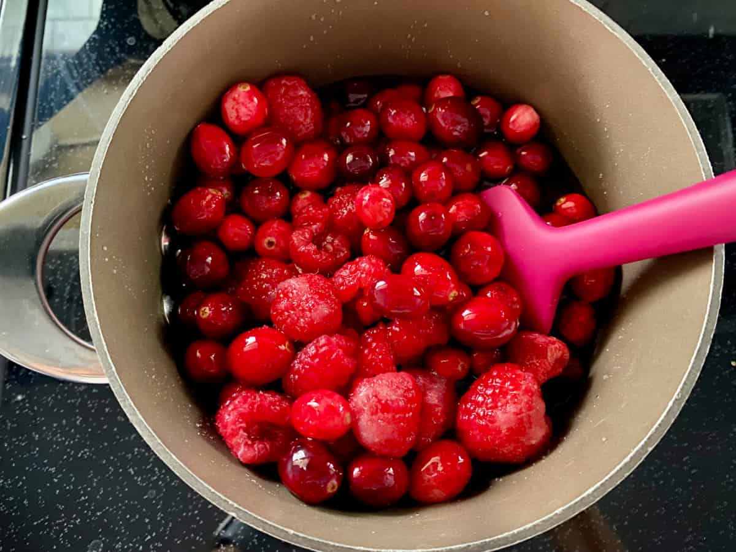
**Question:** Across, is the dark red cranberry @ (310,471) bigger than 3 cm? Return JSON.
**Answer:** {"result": false}

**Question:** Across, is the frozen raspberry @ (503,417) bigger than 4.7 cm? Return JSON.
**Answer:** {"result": false}

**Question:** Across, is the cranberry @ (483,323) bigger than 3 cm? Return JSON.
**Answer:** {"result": false}

